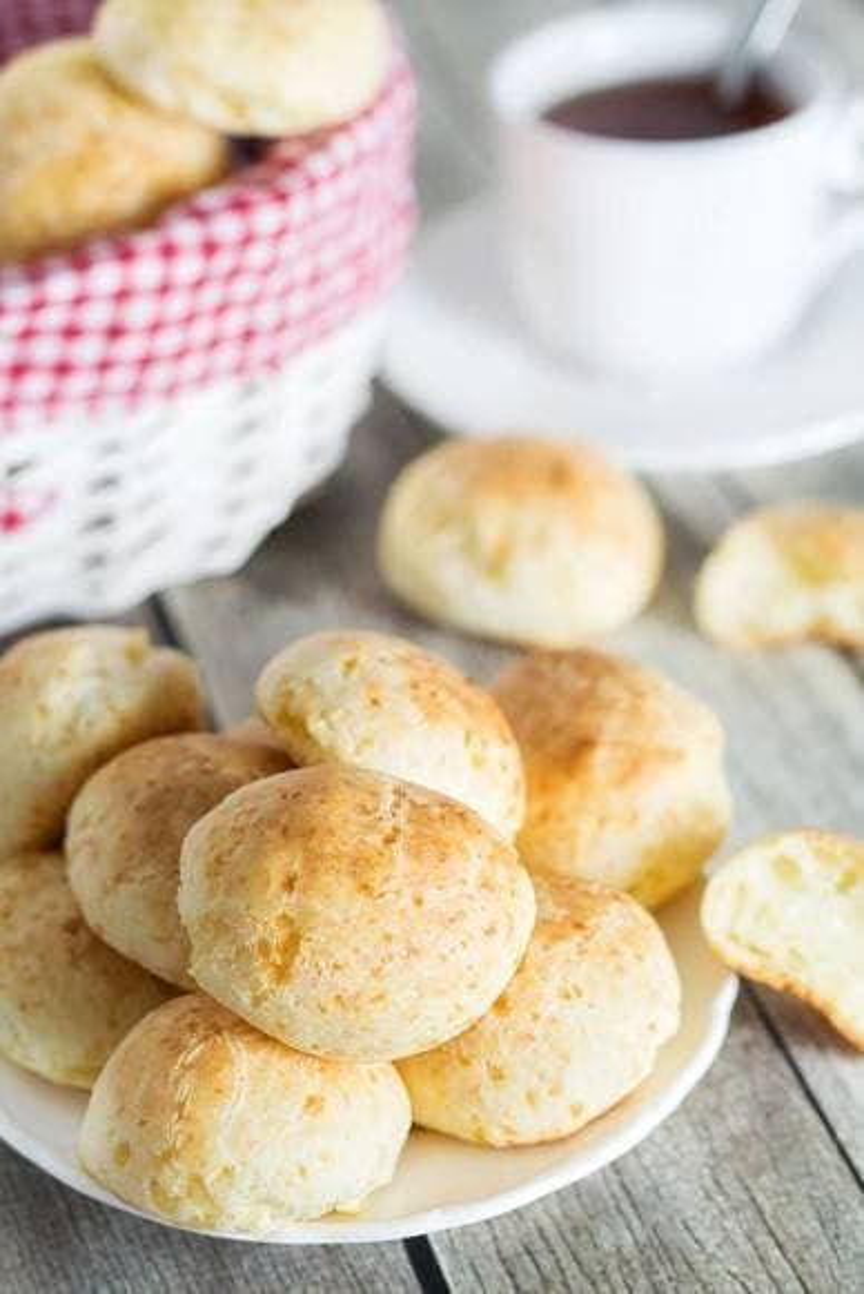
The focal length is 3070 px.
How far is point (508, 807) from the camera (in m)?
0.585
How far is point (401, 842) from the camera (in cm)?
54.5
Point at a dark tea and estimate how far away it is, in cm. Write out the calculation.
Location: (669, 110)
Opposite edges: (544, 114), (789, 105)
Span in the image = sqrt((789 - 544)**2 + (114 - 105)**2) = 245 px
True span ~ 6.5 cm
Depth = focal length * true span / span in the image = 3070 * 6.5 / 245 = 81.4 cm
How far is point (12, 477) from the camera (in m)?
0.670
